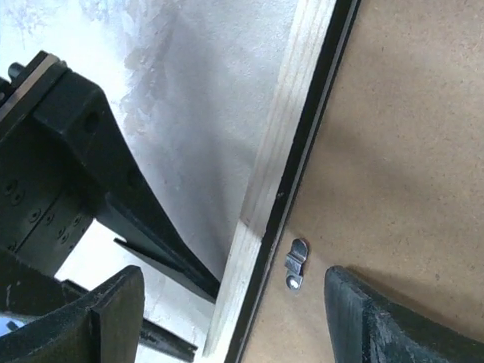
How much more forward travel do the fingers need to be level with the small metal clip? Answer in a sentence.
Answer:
Measured along the approach axis, the fingertips are short of the small metal clip by 0.7 inches.
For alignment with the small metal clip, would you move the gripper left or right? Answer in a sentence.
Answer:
Compared with the jaws, the small metal clip is off to the right.
